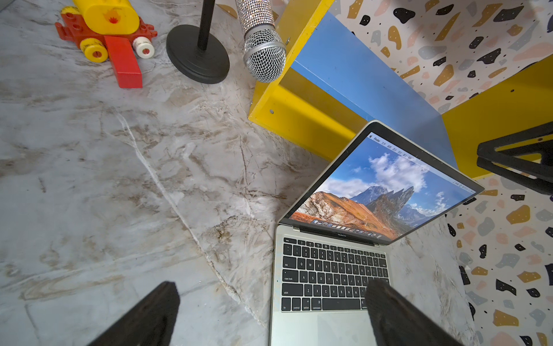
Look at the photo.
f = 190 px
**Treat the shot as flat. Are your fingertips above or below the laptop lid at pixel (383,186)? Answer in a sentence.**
The fingertips appear below the laptop lid at pixel (383,186) in the shot.

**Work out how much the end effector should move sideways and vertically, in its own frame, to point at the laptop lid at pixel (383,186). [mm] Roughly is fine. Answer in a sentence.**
Aligning the claw with the laptop lid at pixel (383,186) in the gripper frame takes 163 millimeters to the right and 48 millimeters down.

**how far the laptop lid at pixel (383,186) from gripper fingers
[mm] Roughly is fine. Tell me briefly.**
About 254 millimeters from the laptop lid at pixel (383,186).

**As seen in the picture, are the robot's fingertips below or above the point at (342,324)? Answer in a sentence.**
In the picture, the robot's fingertips are above the point at (342,324).

